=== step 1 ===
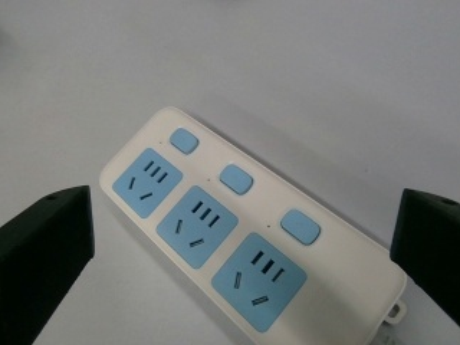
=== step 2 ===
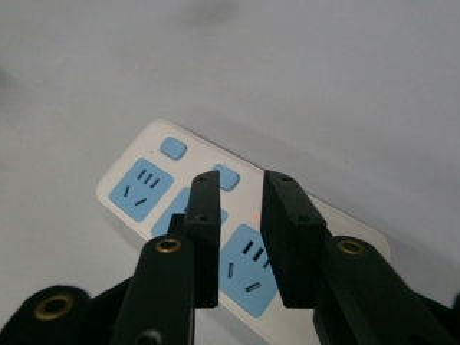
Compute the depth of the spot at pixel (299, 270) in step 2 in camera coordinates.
around 7.3 cm

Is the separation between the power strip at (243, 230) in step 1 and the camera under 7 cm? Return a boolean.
false

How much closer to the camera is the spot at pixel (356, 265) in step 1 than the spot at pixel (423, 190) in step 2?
3.6 cm

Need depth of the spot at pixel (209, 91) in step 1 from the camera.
around 23.5 cm

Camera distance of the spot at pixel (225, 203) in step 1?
around 16.6 cm

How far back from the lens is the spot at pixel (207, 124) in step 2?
around 23.8 cm

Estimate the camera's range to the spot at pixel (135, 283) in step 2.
around 5.9 cm

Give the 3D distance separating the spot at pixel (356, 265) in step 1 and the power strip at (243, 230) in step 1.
around 5.4 cm

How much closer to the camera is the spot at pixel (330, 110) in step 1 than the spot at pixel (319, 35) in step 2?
4.1 cm

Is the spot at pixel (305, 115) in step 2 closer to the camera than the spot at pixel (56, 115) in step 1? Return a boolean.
true

